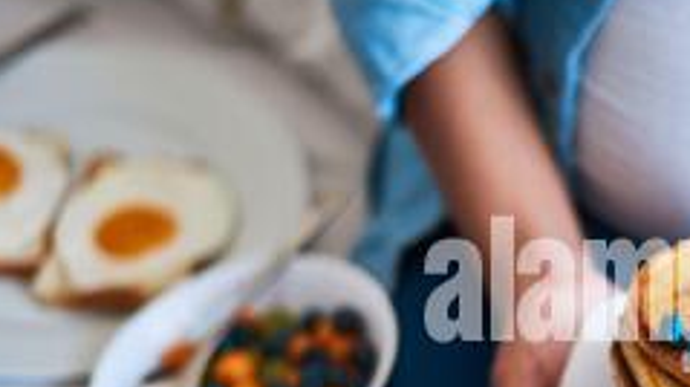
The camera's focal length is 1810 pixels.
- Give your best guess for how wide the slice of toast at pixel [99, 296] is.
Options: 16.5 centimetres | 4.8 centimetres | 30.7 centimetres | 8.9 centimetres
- 8.9 centimetres
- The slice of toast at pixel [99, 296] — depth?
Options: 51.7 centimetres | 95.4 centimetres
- 95.4 centimetres
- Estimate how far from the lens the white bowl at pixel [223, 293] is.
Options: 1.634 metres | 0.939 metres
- 0.939 metres
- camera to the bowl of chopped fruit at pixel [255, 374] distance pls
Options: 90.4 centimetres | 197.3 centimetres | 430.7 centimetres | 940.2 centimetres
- 90.4 centimetres
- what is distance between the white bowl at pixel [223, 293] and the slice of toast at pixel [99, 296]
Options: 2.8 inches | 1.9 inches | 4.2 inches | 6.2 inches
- 2.8 inches
